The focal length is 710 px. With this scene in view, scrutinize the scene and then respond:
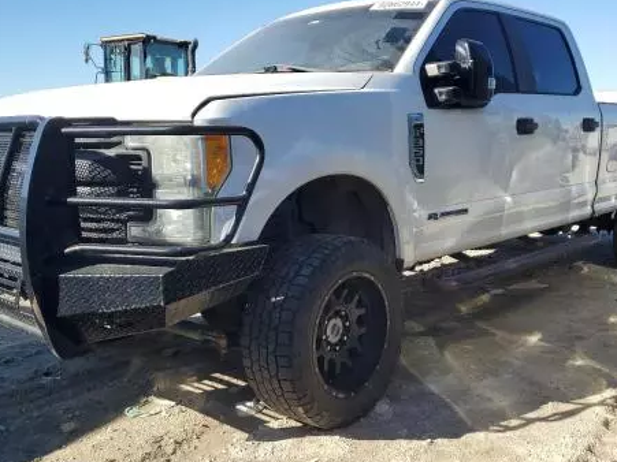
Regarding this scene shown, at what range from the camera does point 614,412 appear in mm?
3394

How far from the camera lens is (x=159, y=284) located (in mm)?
2467

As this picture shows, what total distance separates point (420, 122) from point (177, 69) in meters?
12.8

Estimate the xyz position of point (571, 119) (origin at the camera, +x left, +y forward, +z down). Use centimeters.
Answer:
(-181, 494, -77)

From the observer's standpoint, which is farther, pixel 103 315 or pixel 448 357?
pixel 448 357

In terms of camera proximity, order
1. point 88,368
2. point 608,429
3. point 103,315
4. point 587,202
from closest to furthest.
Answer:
point 103,315
point 608,429
point 88,368
point 587,202

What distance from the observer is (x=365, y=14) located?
13.7 feet

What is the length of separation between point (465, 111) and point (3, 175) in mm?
2355

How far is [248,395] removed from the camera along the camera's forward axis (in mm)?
3555

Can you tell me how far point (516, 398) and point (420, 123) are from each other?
1.46m

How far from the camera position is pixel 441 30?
3.95 meters

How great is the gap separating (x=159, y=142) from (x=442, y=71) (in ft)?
5.17

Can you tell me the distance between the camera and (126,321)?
8.53 ft

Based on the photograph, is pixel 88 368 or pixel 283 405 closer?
pixel 283 405

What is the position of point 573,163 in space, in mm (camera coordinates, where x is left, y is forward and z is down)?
(-1868, 5030, -475)

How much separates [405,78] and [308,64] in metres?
0.61

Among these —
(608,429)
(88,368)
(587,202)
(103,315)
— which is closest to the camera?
(103,315)

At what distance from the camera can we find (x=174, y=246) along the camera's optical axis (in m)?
2.65

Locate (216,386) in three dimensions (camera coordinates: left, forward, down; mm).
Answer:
(482, 3678, 816)

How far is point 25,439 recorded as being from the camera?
308 cm

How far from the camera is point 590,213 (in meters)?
5.42

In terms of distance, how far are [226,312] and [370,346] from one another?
73cm

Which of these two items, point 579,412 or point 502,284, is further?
point 502,284
